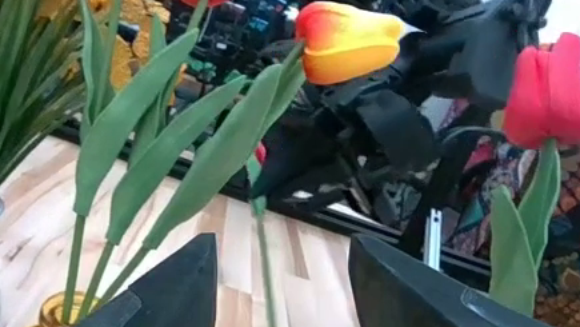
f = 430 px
### Would pushing the green stem @ (82, 218) to the left, as seen from the camera, move it toward the red tulip @ (552, 110)?
no

### Suppose a camera move to centre the green stem @ (82, 218) is too large. Which side of centre will the green stem @ (82, 218) end up on, left or right?
right

### Suppose a hand presses on the camera-view left side of the red tulip @ (552, 110) and shoves it sideways; will the red tulip @ (552, 110) go away from the gripper or toward the gripper?
away from the gripper

